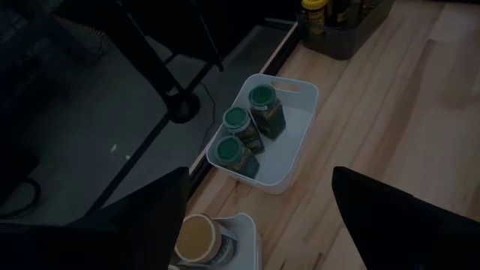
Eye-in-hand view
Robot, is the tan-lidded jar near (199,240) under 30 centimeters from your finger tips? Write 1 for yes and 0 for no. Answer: 1
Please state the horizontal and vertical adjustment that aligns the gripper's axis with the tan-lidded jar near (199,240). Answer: left by 6.3 centimeters and down by 16.8 centimeters
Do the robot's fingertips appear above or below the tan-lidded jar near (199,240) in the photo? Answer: above
